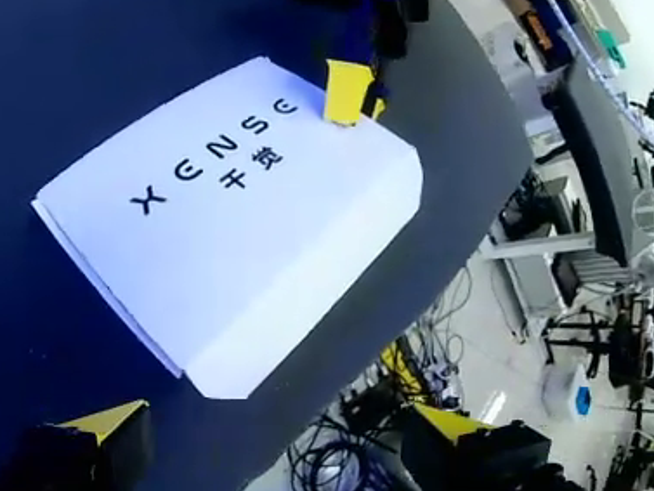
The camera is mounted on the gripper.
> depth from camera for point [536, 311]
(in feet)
5.6 ft
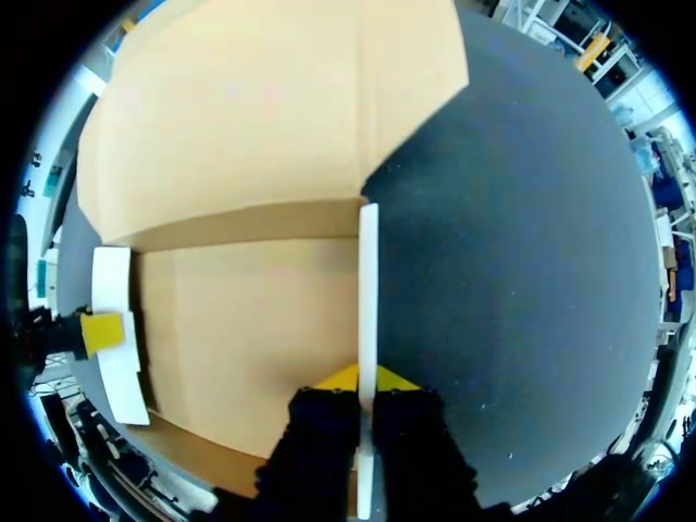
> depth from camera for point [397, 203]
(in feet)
0.4 ft
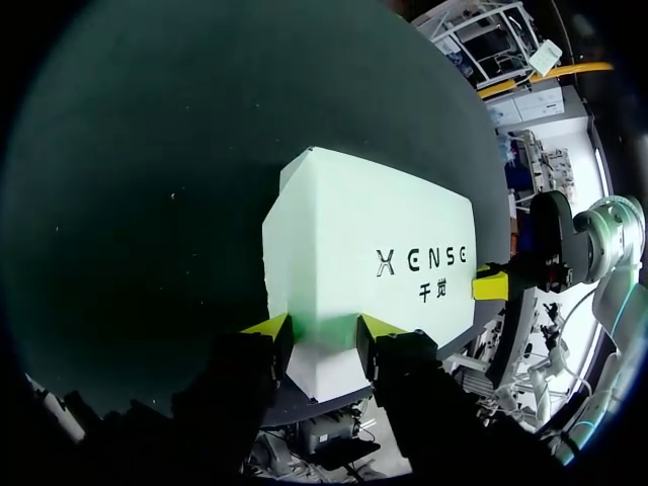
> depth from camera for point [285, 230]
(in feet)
0.4 ft
